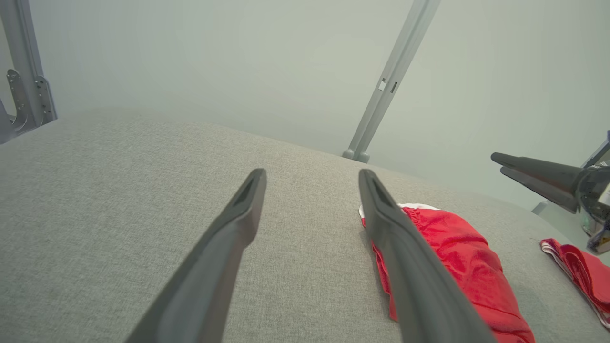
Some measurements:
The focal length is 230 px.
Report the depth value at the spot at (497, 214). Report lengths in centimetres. 46.6 centimetres
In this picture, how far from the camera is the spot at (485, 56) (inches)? 25.8 inches
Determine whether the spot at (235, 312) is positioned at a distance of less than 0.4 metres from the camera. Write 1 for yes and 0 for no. 1
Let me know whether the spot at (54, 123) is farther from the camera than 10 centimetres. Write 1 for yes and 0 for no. 1
